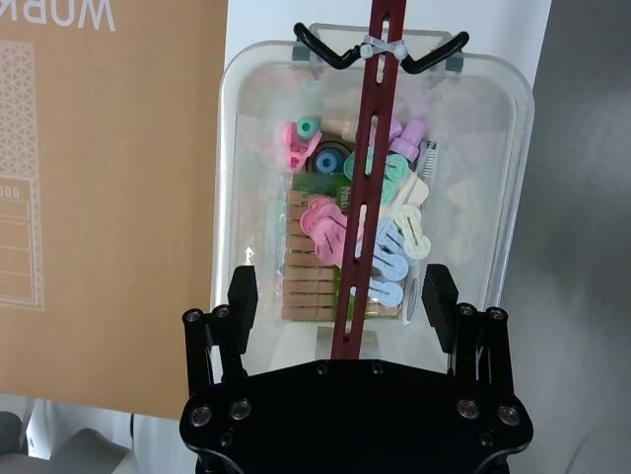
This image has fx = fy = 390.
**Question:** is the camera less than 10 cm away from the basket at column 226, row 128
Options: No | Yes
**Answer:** No

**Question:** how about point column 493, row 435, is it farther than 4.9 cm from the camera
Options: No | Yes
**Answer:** Yes

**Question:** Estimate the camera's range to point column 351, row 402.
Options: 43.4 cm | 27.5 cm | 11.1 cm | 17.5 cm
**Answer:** 11.1 cm

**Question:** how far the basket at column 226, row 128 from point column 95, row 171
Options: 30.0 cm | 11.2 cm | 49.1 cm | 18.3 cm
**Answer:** 30.0 cm

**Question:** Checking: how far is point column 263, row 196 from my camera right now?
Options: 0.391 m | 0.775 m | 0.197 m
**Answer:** 0.391 m

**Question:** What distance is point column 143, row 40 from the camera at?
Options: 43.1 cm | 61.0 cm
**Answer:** 43.1 cm

